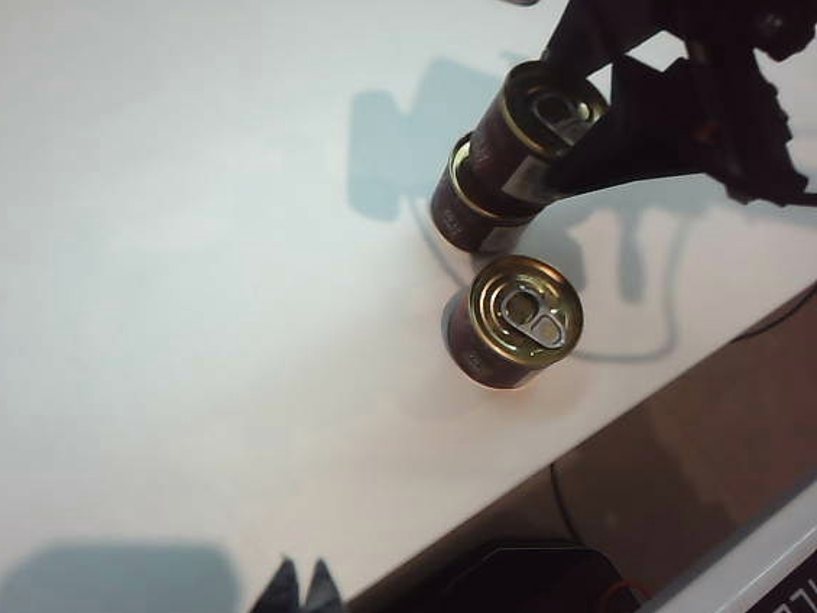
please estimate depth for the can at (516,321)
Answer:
Around 11.5 inches
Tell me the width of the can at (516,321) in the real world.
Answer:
Around 2.5 inches
